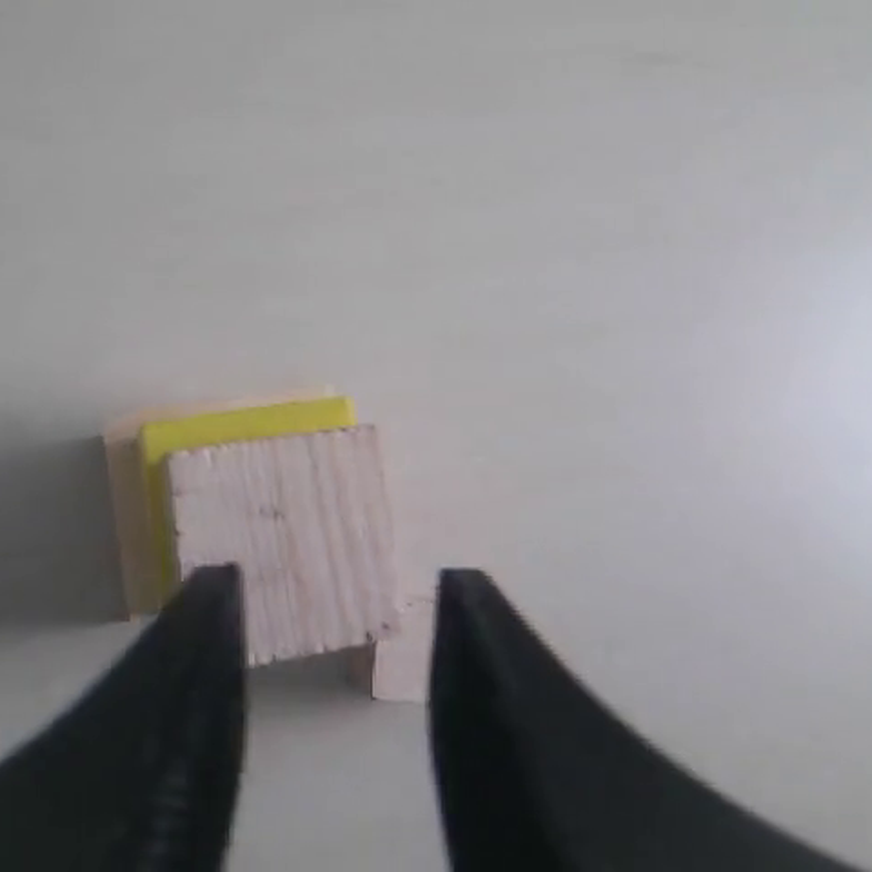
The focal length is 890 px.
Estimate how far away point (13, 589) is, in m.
0.358
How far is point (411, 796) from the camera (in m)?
0.390
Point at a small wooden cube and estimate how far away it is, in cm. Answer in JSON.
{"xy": [289, 507], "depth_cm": 19.8}
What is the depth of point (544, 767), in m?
0.073
